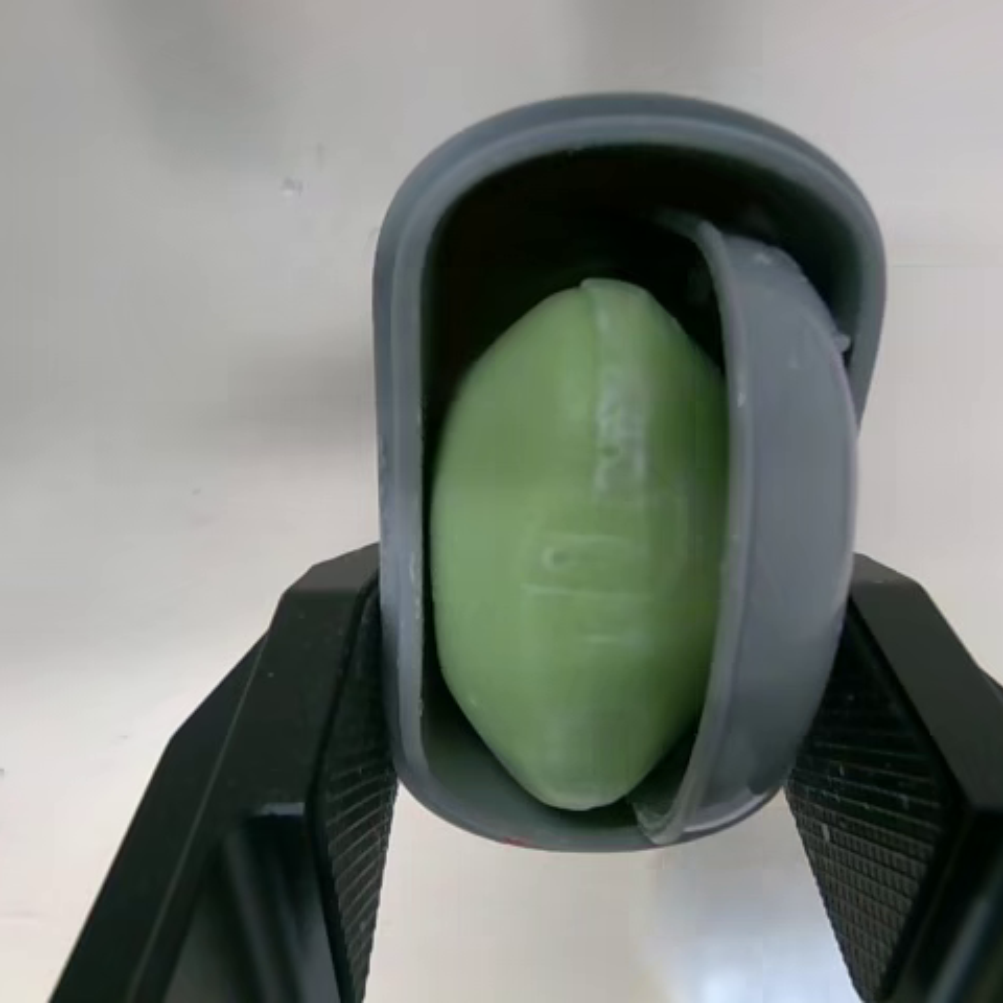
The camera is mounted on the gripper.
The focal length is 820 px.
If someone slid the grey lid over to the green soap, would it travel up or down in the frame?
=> Down
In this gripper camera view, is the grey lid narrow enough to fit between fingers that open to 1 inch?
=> No
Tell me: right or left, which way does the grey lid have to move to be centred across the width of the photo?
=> Left
